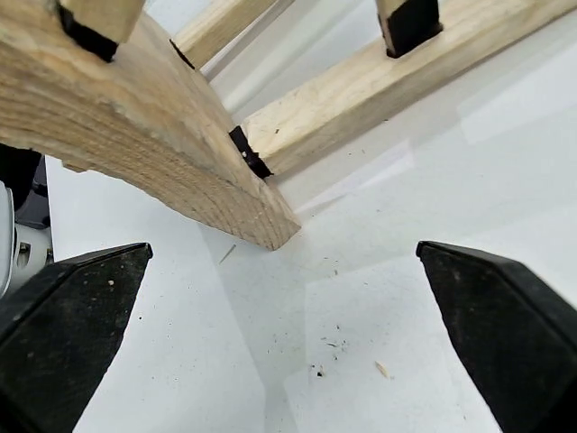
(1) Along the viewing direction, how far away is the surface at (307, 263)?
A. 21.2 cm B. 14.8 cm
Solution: B
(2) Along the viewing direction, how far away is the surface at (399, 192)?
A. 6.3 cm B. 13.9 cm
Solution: B
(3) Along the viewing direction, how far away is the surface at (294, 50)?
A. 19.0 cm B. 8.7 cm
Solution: A
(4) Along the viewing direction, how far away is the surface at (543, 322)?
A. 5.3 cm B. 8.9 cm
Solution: A
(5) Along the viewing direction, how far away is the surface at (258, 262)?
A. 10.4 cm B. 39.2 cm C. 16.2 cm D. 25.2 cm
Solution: C
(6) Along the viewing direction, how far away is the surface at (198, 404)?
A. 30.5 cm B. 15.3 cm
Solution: B
